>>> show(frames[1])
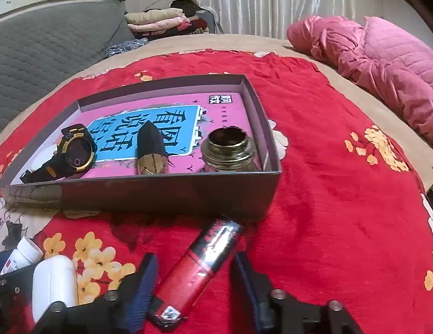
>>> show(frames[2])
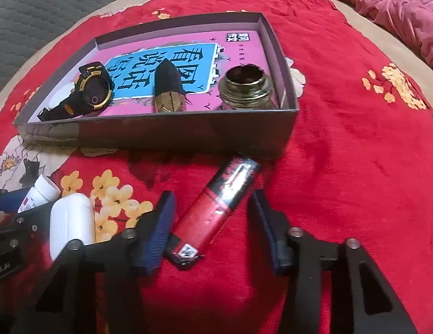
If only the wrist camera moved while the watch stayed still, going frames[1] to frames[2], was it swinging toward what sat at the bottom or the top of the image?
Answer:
the bottom
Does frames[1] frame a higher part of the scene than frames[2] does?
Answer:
yes
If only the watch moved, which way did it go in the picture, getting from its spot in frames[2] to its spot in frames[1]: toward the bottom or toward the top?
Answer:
toward the bottom
